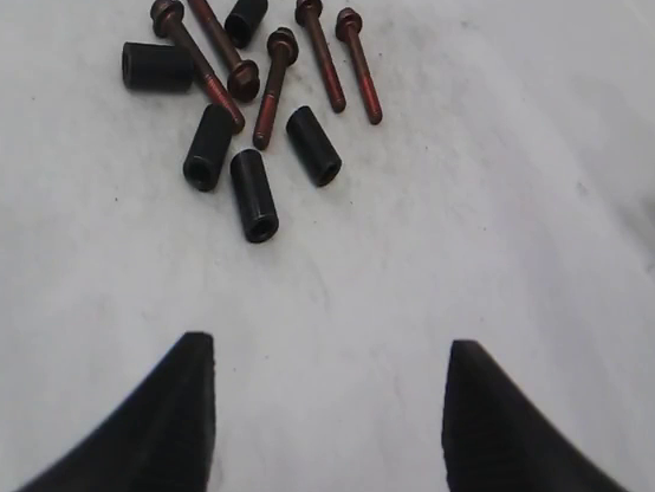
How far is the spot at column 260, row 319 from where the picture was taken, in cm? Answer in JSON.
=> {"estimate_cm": 21.8}
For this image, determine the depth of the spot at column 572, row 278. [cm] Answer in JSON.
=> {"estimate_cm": 30.6}
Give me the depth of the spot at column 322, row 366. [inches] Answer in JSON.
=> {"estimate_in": 8.6}
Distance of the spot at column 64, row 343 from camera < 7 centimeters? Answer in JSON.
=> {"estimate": false}
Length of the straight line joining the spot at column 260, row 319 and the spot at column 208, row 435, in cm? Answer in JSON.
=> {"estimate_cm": 10.5}
